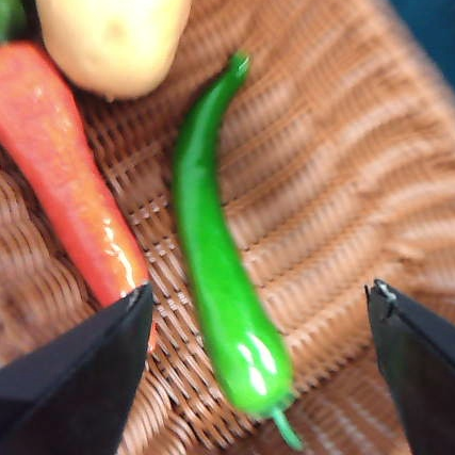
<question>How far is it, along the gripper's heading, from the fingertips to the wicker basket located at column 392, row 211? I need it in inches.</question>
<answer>4.5 inches</answer>
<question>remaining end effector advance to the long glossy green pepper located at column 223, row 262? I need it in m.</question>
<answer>0.066 meters</answer>
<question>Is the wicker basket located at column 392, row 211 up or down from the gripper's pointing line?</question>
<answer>Down</answer>
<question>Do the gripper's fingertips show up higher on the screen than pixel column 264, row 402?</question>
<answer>Yes</answer>
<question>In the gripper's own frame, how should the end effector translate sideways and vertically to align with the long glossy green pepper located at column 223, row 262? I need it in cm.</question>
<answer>Left 1.7 centimeters / down 2.4 centimeters</answer>
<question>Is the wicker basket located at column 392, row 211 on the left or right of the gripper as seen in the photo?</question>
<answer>Right</answer>
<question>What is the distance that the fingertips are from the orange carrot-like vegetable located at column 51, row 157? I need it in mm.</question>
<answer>116 millimeters</answer>
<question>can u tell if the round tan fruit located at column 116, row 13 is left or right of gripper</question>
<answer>Left</answer>
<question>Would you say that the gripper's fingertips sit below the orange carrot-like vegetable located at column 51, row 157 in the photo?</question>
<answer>Yes</answer>
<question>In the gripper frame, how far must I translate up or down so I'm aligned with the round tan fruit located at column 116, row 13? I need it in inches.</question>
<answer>Up 2.9 inches</answer>
